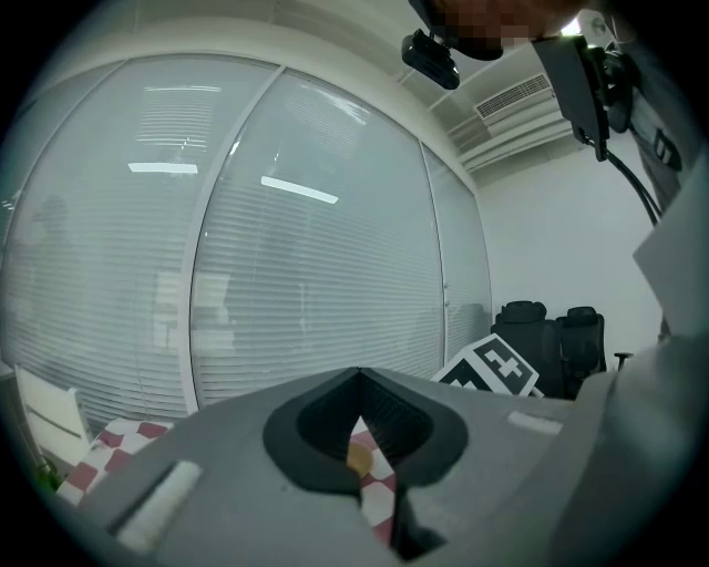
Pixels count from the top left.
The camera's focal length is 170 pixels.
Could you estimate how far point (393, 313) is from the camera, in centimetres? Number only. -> 64.7
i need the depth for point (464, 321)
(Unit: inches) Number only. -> 38.7
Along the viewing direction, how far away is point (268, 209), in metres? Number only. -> 0.436
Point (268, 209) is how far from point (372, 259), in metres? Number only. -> 0.390
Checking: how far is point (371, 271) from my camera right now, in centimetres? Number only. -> 60.9
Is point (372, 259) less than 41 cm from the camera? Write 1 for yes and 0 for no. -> 0
